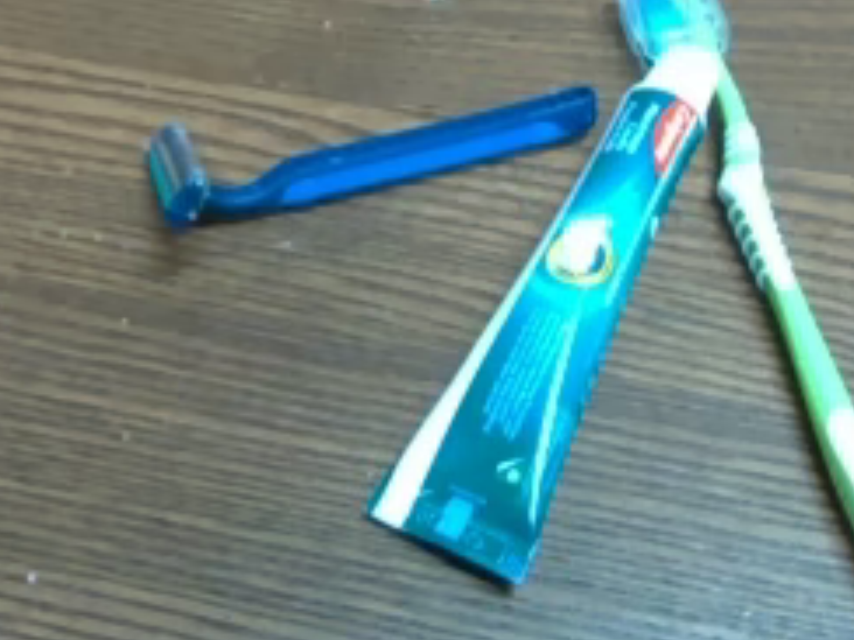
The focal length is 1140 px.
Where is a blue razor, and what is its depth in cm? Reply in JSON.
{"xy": [414, 155], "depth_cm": 28.4}
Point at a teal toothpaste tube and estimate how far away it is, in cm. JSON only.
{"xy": [467, 487], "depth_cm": 22.4}
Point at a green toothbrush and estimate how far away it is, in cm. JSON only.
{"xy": [670, 5], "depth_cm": 31.1}
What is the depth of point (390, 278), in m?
0.27
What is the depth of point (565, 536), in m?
0.23
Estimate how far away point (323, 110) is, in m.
0.30
